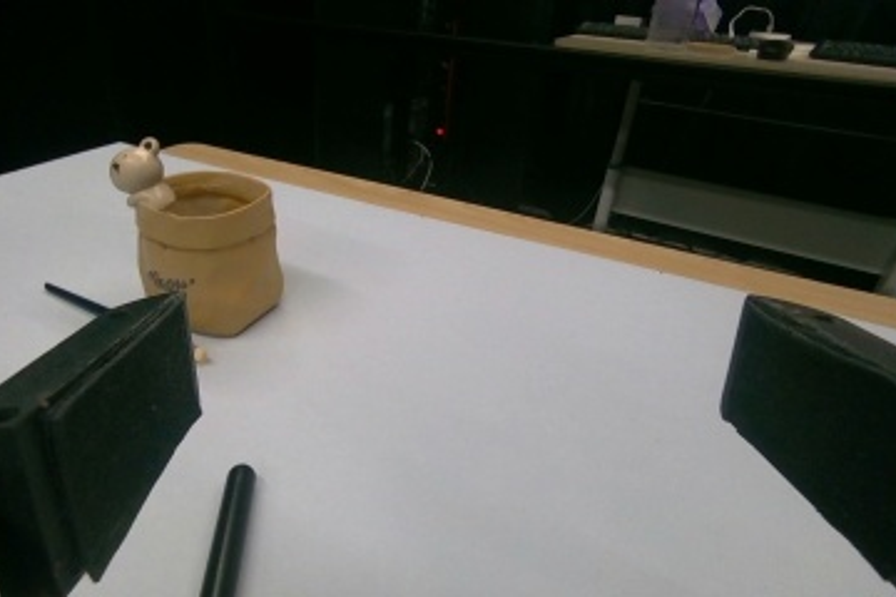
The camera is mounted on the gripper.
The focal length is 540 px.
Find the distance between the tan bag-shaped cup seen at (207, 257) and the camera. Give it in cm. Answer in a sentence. Relative to the camera, the tan bag-shaped cup seen at (207, 257) sits at a depth of 28.8 centimetres.
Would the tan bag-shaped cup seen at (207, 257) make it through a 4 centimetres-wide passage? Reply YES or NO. NO
